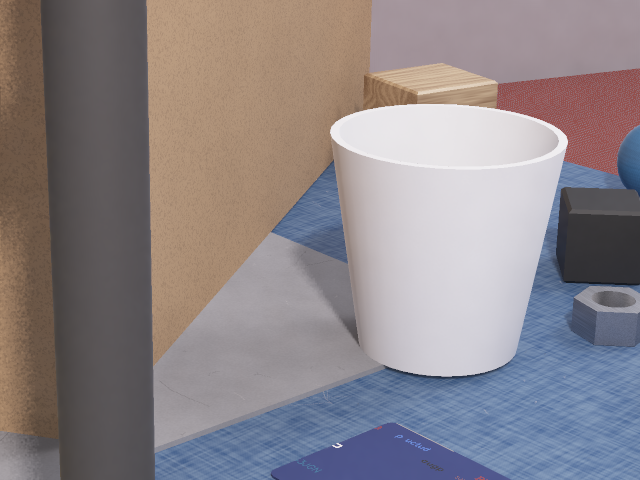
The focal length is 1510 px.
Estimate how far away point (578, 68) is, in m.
4.620
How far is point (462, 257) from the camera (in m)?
0.502
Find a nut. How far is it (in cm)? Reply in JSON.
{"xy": [607, 316], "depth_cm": 55.3}
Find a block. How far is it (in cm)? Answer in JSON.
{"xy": [599, 236], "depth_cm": 60.7}
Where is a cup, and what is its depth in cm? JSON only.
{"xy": [444, 230], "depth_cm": 49.7}
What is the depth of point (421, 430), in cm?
49.0
